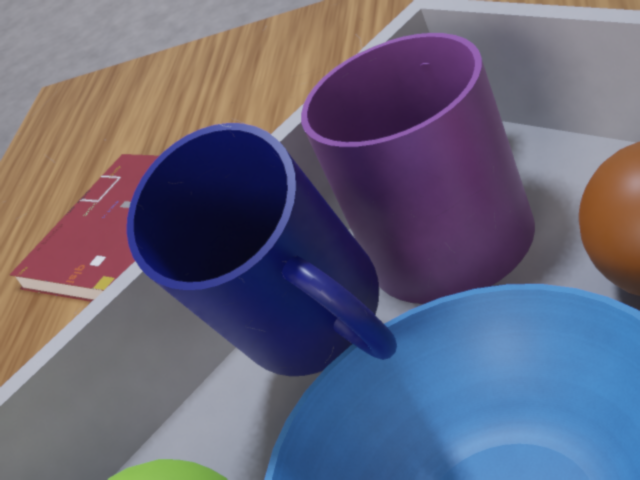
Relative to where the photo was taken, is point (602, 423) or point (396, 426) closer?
point (602, 423)

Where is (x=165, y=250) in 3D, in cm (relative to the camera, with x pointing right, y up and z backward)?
(-6.1, -0.4, -41.3)

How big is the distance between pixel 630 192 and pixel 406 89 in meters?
0.144

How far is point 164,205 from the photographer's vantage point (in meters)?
0.413

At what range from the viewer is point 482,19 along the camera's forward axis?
0.540 metres

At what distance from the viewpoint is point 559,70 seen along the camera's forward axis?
0.528 metres

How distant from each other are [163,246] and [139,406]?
0.359 ft

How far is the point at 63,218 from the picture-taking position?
67.1cm

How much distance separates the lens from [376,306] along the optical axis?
1.461ft

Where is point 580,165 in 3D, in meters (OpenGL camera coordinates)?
(0.133, 0.038, -0.530)

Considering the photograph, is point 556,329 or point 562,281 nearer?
point 556,329

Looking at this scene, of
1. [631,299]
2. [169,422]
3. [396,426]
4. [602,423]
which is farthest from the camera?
[169,422]

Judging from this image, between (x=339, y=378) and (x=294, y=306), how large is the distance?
0.042 m

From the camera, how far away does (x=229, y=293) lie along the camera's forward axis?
372mm

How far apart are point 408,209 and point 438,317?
57mm

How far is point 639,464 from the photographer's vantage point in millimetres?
373

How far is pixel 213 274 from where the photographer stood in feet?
1.478

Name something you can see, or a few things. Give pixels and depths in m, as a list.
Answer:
- mug (227, 223): 0.448 m
